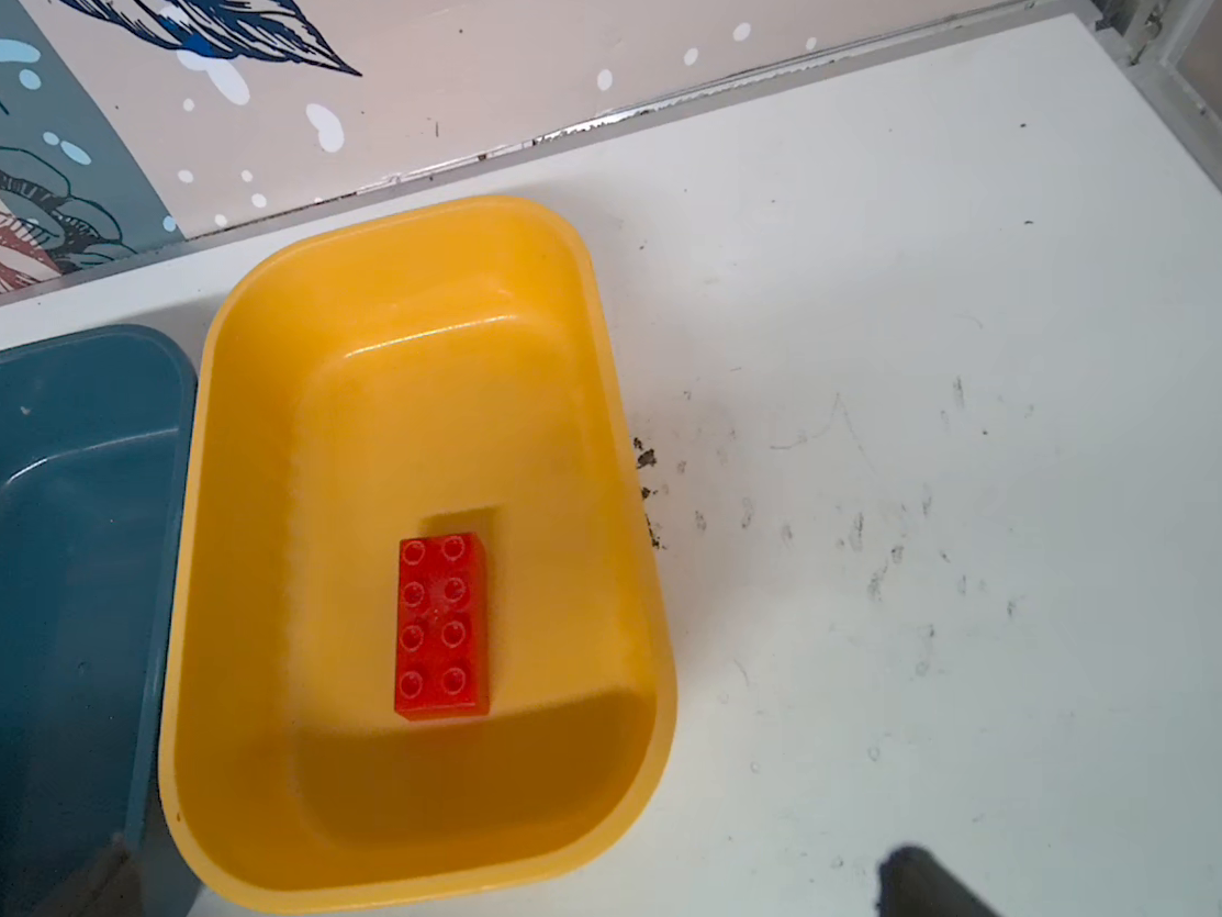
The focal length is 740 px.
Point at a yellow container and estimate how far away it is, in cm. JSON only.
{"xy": [408, 378], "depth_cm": 35.6}
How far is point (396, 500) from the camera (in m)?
0.329
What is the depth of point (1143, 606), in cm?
25.6
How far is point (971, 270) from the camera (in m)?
0.327
